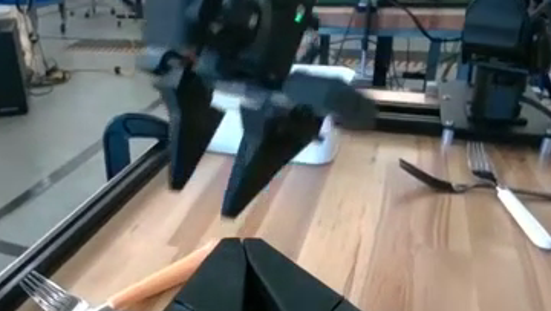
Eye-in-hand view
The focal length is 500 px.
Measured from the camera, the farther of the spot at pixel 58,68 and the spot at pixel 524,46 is the spot at pixel 58,68.
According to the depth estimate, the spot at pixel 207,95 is 37.0 centimetres from the camera.
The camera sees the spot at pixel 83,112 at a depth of 341.3 centimetres.
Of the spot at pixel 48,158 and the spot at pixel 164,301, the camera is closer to the spot at pixel 164,301.
